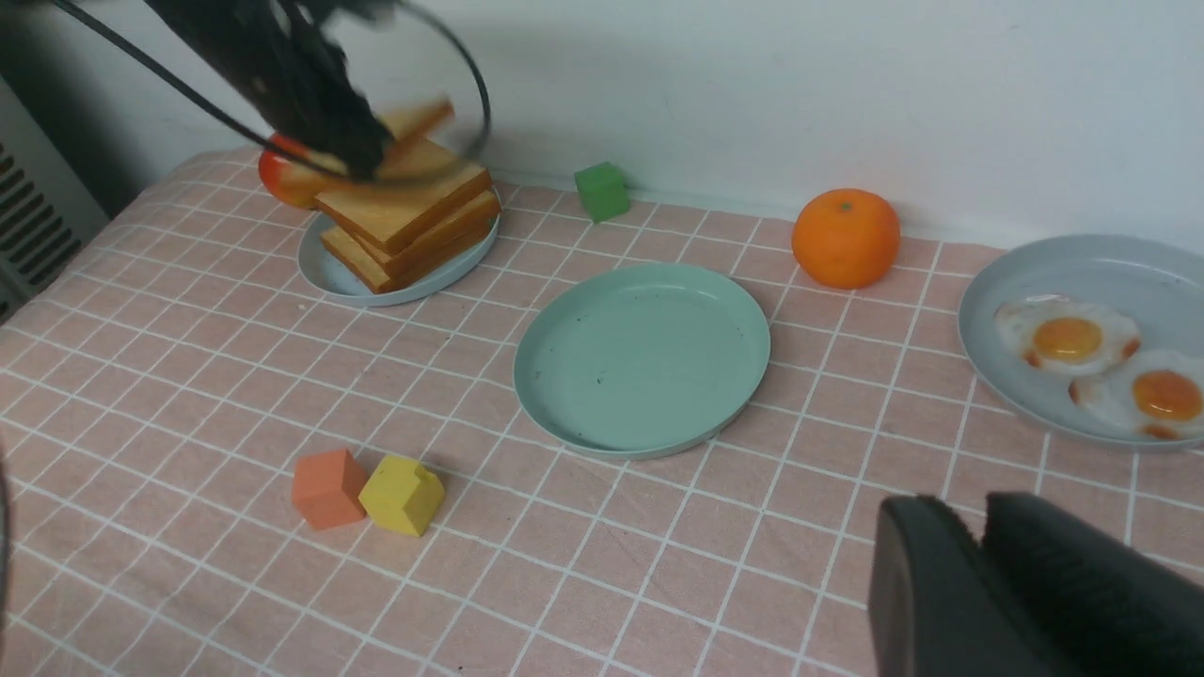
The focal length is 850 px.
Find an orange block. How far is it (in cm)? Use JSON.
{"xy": [327, 476], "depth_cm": 55.9}
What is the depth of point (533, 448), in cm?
59.1
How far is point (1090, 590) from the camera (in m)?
0.09
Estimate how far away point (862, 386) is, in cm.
57.5
